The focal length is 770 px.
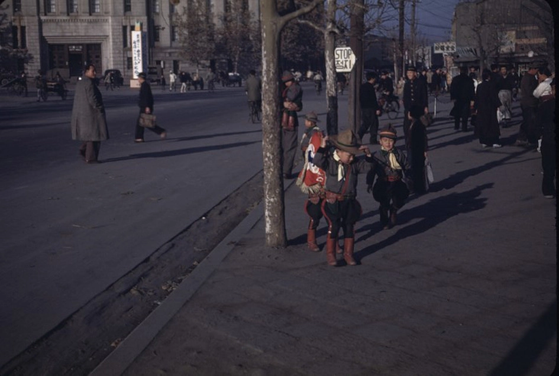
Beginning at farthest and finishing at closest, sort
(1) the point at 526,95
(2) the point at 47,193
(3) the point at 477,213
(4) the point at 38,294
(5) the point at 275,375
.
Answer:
(1) the point at 526,95 > (2) the point at 47,193 > (3) the point at 477,213 > (4) the point at 38,294 > (5) the point at 275,375

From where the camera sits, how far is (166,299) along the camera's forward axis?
21.2 feet

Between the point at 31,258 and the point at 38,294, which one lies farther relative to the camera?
the point at 31,258

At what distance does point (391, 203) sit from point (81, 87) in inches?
299

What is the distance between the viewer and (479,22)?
54750mm

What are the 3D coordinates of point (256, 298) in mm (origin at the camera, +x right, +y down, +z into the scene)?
(-195, 938, 6473)

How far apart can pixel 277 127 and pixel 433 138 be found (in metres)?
14.6

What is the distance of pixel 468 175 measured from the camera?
14109 millimetres

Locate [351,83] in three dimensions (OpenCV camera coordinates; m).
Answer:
(1.66, -2.40, 17.61)

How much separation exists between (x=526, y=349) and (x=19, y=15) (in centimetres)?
7877

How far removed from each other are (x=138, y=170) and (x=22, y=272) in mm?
7581

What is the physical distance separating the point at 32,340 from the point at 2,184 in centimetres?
828

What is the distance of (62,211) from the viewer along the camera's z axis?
1075 cm

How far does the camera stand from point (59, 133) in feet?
77.9

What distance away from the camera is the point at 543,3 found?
559 inches

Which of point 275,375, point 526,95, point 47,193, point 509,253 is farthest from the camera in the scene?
point 526,95

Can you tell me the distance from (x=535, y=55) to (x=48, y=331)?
166ft

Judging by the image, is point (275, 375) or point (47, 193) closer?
point (275, 375)

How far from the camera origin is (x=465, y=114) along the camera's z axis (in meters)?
23.5

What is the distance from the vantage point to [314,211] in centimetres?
809

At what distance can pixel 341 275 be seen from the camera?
23.8 ft

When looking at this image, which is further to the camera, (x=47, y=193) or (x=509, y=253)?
(x=47, y=193)

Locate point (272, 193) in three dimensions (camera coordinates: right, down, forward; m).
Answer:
(-0.07, 0.05, 8.37)
